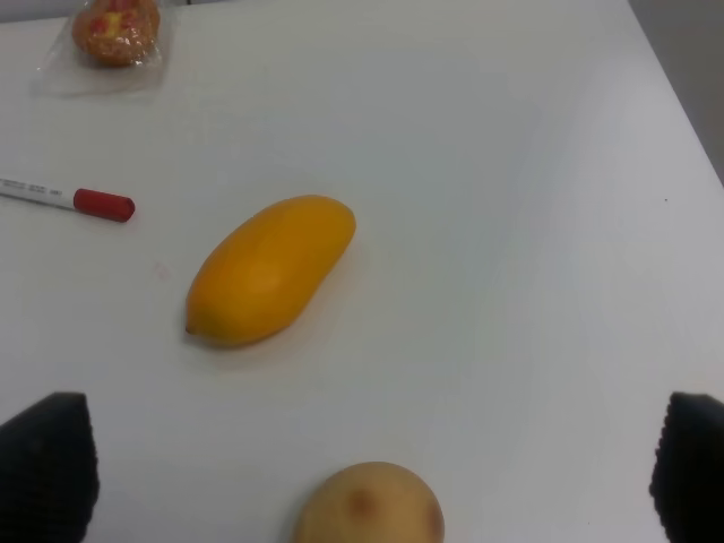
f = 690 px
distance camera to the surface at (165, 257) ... 46.7cm
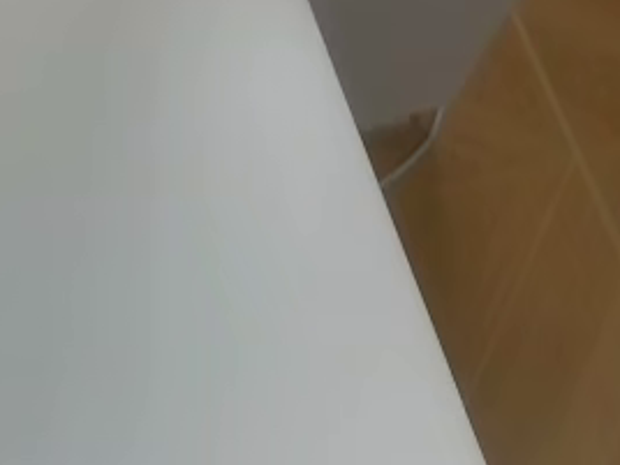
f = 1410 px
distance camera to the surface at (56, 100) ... 56.7cm
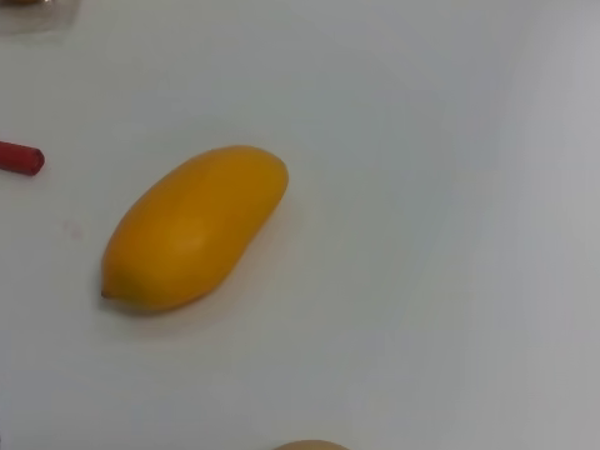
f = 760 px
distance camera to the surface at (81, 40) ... 56.4cm
